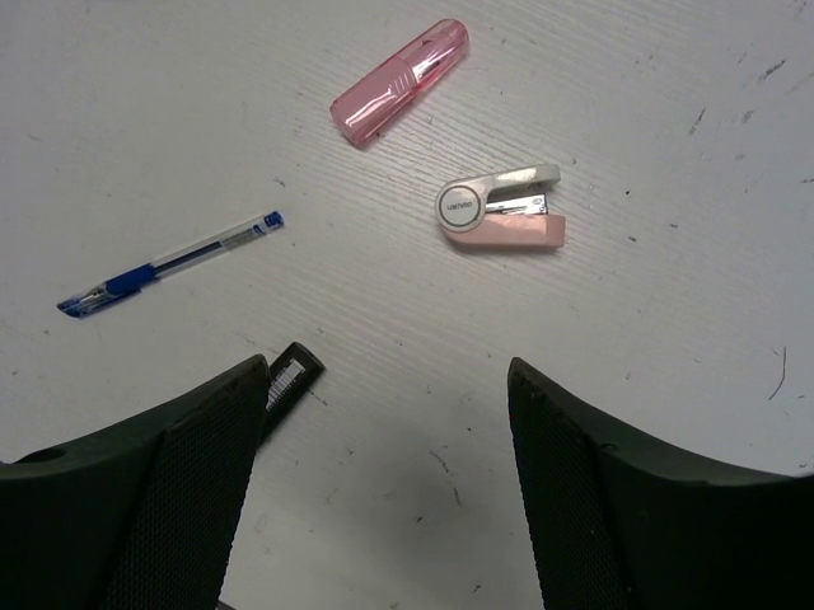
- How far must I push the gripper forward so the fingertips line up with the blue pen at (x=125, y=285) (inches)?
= 4.6
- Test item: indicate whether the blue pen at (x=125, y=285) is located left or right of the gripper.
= left
